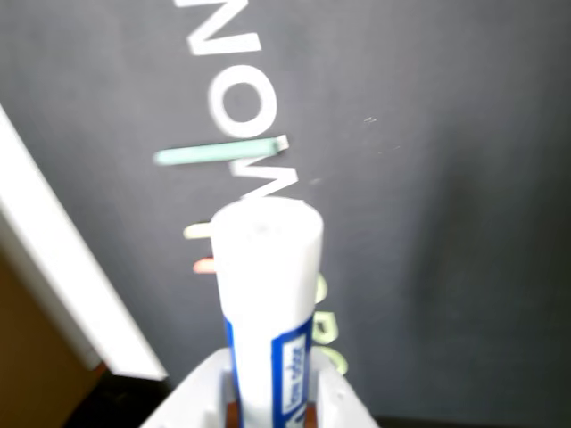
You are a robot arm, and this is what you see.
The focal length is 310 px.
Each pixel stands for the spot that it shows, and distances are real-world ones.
Could you work out the distance between the point at (204,78) and the point at (337,144)? Round it. 0.08m
Which sits closer to the camera, the point at (453,213) or the point at (378,283), in this frame? the point at (453,213)
Depth comparison between the point at (337,144) and the point at (412,33): which is farther? the point at (337,144)
Find the distance between the point at (429,224) and the camera. Round it. 0.18m
Judging from the image, how far is the point at (412,33) from the point at (378,283)? Round it. 0.14m
Please report the distance between the lens and the point at (204,78). Round it. 0.18m
At what distance from the camera does the point at (376,215) appear? Round it. 0.18m
